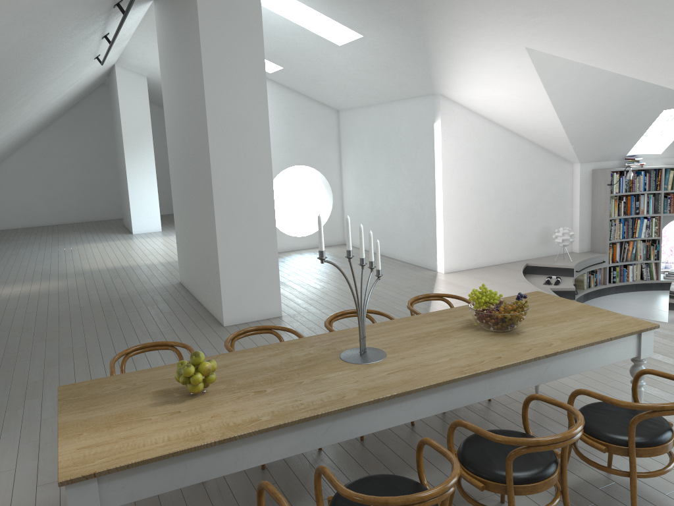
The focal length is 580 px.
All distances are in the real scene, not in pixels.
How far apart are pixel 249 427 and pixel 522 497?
170cm

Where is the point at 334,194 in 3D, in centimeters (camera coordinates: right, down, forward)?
(-5, -80, 1147)

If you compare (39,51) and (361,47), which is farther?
(361,47)

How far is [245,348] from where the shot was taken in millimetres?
5887

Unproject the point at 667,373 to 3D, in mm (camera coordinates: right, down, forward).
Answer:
(1740, 729, 3076)

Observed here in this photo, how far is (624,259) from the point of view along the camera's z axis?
31.7ft

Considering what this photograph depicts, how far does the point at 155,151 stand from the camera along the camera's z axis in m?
18.5

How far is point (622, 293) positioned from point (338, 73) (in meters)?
5.87

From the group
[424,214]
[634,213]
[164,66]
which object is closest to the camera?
[164,66]

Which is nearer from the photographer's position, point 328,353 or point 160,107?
point 328,353

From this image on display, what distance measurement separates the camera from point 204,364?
2849 mm

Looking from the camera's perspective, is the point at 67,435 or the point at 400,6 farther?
the point at 400,6

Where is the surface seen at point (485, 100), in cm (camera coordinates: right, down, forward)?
(202, -184, 794)

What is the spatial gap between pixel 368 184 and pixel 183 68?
435 centimetres

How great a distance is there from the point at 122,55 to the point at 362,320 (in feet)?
37.8

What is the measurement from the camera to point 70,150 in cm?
1749

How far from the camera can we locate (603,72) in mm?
6915

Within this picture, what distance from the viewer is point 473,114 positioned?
338 inches

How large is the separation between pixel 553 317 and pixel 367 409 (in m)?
1.67

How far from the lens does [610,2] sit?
15.3 ft

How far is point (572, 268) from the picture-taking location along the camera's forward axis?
8.77 m

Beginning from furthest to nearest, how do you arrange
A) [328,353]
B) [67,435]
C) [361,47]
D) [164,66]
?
[164,66]
[361,47]
[328,353]
[67,435]

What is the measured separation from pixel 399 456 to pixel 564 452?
4.17ft
